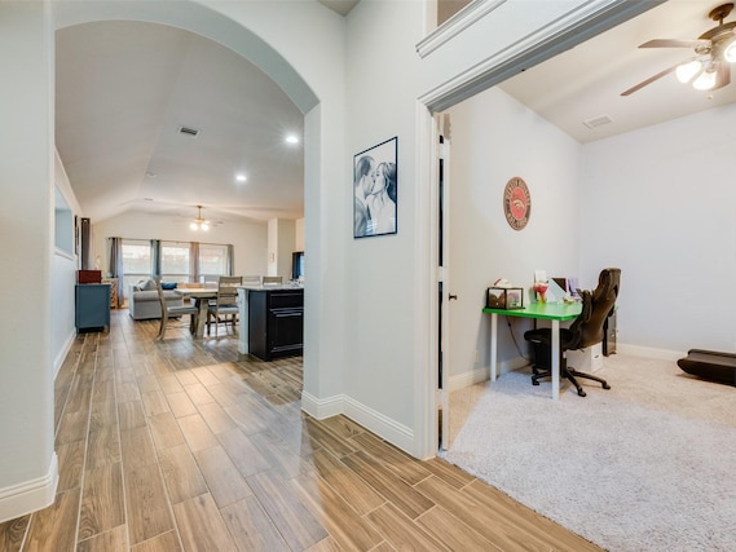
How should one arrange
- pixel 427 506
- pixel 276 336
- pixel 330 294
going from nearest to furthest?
pixel 427 506, pixel 330 294, pixel 276 336

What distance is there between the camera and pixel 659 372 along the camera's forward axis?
324 cm

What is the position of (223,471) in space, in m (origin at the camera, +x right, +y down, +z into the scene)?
(-0.74, 1.00, 1.71)

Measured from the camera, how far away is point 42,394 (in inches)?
57.3

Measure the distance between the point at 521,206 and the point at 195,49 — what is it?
340 centimetres

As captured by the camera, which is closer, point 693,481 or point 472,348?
point 693,481

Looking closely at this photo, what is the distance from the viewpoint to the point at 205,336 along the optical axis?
5414mm

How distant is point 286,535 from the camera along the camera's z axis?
1.28 m

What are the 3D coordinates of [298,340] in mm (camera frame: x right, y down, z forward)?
(-855, 804, 4090)

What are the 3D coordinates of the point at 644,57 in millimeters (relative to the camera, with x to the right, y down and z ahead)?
(2342, -1845, 2639)

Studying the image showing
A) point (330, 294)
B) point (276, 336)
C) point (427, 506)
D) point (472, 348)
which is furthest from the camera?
point (276, 336)

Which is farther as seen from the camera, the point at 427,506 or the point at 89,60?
the point at 89,60

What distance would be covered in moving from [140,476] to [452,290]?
8.01 ft

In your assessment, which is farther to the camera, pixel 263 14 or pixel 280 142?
pixel 280 142

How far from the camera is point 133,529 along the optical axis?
133 cm

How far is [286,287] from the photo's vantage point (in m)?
4.09

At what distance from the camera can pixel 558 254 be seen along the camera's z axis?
408cm

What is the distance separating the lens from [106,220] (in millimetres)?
9755

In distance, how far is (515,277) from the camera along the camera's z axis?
352cm

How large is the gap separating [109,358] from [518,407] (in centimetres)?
447

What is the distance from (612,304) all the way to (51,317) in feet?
12.4

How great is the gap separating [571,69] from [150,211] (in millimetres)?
10669

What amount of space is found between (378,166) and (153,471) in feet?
6.86
